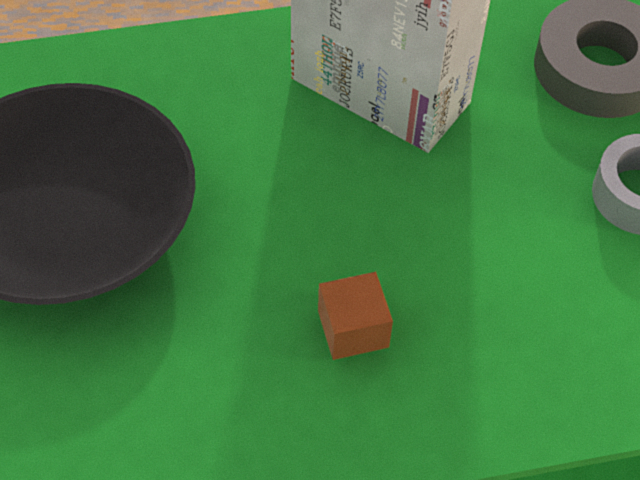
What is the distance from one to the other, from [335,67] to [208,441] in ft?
0.653

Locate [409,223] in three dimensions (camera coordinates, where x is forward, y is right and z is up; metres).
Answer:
(0.554, 0.043, 0.008)

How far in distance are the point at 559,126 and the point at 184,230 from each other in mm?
199

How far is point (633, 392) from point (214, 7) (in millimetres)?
1932

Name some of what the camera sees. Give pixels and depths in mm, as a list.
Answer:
- block [354,315]: 494 mm

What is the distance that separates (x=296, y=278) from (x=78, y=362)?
10.6 centimetres

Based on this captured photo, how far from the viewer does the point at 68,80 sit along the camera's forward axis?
600 millimetres

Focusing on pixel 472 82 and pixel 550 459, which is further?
pixel 472 82

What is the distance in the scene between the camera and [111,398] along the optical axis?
499 mm

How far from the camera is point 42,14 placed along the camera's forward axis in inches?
90.83

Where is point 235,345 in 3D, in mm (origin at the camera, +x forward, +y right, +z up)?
(515, -38, -47)

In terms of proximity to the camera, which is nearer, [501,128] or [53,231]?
[53,231]

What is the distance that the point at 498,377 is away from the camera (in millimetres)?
508

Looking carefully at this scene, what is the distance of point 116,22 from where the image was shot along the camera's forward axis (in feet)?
7.542

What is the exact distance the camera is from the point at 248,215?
1.819 ft

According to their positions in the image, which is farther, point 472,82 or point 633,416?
point 472,82

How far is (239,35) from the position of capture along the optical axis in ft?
2.036

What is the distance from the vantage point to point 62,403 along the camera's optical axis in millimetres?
497
